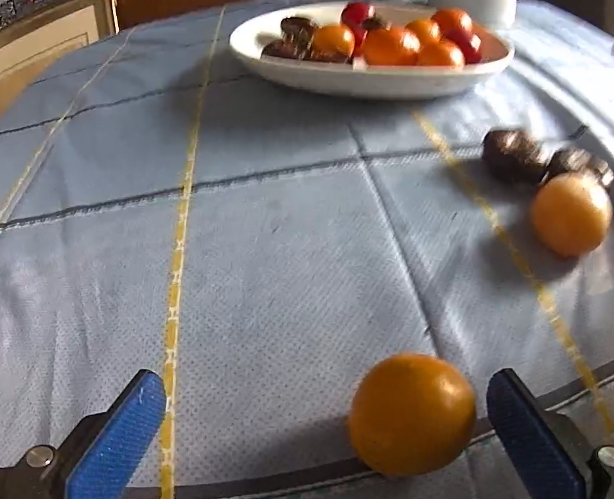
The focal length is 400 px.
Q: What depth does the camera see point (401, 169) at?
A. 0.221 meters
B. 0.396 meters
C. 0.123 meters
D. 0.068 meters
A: A
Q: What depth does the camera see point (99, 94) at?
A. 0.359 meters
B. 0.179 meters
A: A
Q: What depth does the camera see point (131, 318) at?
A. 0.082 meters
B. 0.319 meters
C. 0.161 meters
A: C
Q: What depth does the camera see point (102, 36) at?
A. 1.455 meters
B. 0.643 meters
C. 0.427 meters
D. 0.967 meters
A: D
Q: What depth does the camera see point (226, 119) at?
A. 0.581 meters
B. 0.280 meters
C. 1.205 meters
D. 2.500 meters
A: B
